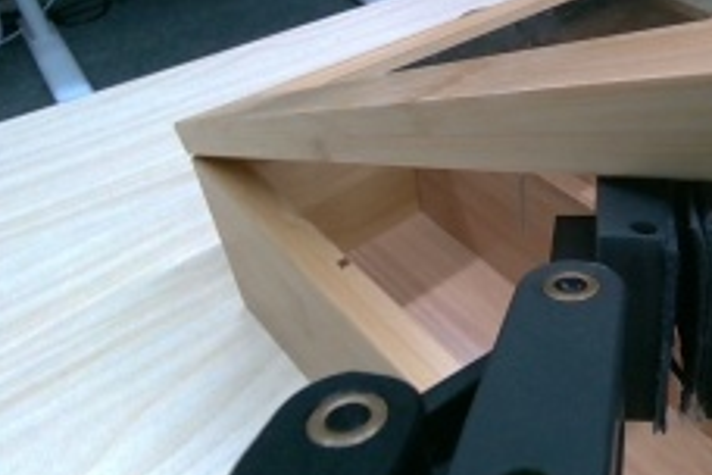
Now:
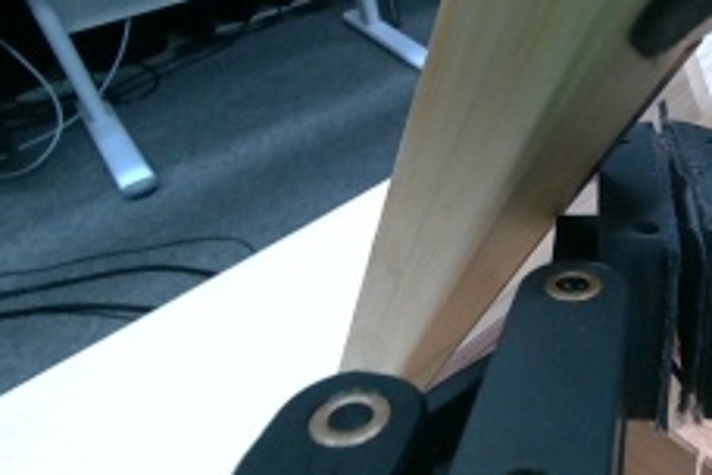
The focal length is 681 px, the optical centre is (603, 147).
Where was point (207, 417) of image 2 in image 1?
[92, 180]
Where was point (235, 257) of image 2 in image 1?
hidden
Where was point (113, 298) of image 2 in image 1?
hidden
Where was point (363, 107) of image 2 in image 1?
hidden
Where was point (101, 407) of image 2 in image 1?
out of view
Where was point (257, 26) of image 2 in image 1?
out of view
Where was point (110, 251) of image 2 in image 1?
hidden
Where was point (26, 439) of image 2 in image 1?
out of view
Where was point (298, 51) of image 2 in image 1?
out of view
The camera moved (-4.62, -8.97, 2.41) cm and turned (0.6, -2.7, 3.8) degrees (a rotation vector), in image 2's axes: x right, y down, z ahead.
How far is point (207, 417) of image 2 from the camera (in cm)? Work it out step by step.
In image 1: (92, 180)
Lens distortion: small
Corrected for the turn = (92, 180) rotated by (-0.6, 2.7, -3.8) degrees = (143, 218)
Parallax in y = 218 − 417 = -199 px
Pixels from centre = 218 − 147 = 71 px
Depth = (focal length × move down − pixels from centre × move ahead) ÷ parallax = (681 × (-8.97) − 71 × 2.41) ÷ (-199) = (-6108.57 − 171.11) ÷ (-199) = -6279.68 ÷ (-199) = 31.6 cm
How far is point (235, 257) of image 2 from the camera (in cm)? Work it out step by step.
In image 1: hidden, so can't triangulate
Depth by eye ≈ 128.8 cm
